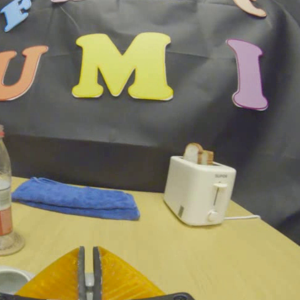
**Which lies at the greater depth: the folded blue towel seen at (76, 198) or point (5, 242)?**
The folded blue towel seen at (76, 198)

**From the camera's point of view, is the white toaster seen at (200, 190) or the teapot seen at (1, 280) farther away?**
The white toaster

**Estimate the distance between the camera and point (152, 32). Measure in centimetres.**
62.1 cm

**How far from the camera would you say point (258, 142) is, in centimetres?**
63.1 cm

**Report the depth value at point (59, 214). Measure in centimetres.**
41.4 cm

